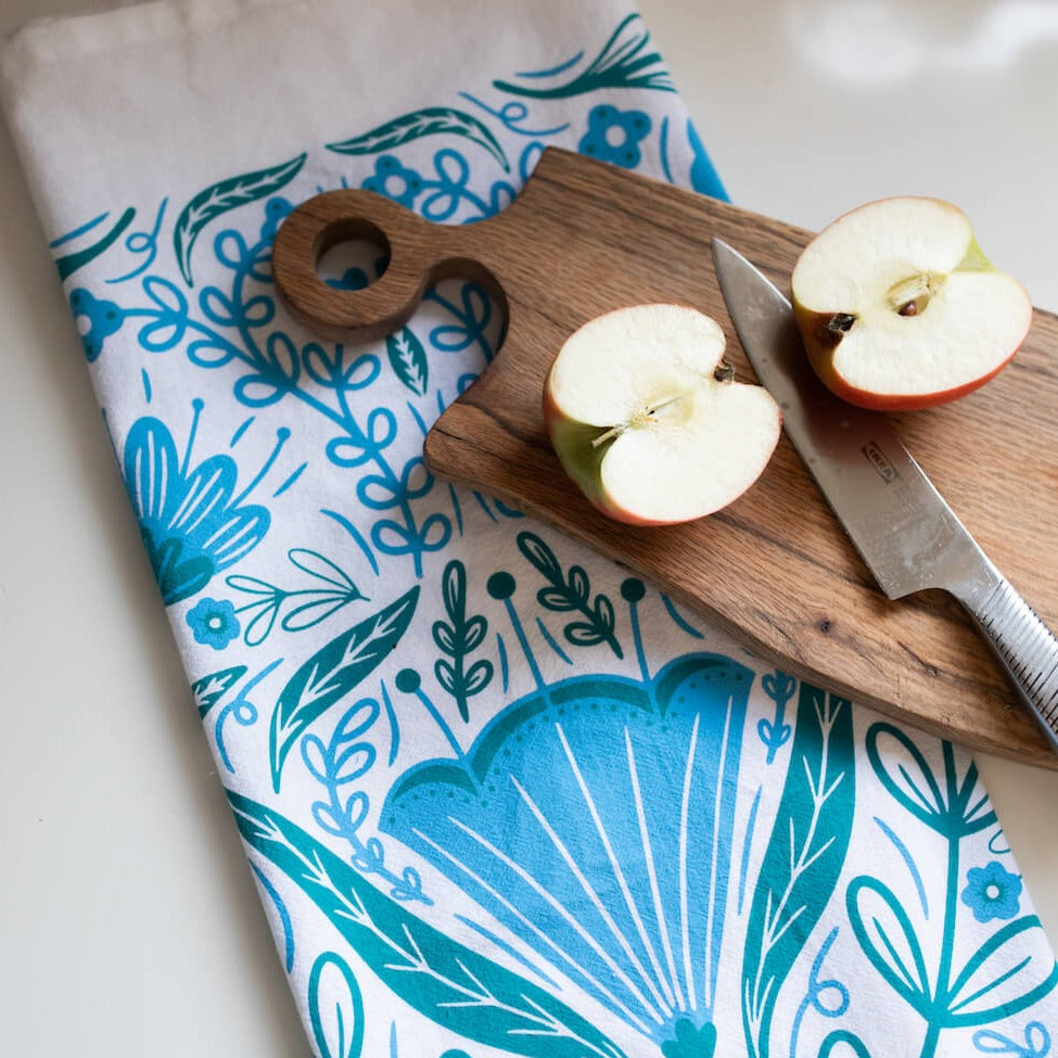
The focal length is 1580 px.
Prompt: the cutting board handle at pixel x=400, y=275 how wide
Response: Something like 49mm.

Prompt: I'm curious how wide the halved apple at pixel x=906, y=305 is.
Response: It measures about 73mm.

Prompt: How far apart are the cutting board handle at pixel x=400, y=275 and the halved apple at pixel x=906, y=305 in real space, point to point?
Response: It comes to 162mm.

